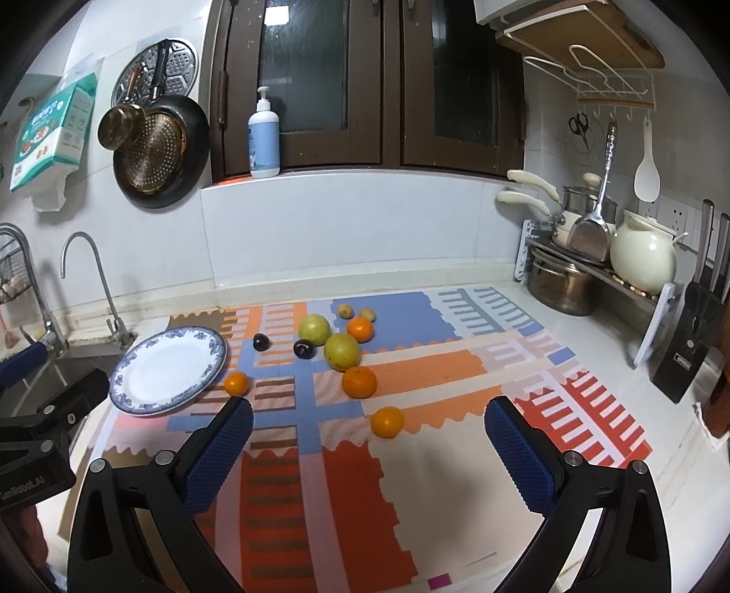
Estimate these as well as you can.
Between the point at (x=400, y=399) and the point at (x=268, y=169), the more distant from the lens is the point at (x=268, y=169).
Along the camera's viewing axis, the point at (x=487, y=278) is 64.0 cm out.
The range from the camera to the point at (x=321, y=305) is 52.7 cm.
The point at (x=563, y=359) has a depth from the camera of 37.1 cm.
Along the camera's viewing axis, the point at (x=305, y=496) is 21.1 cm out.
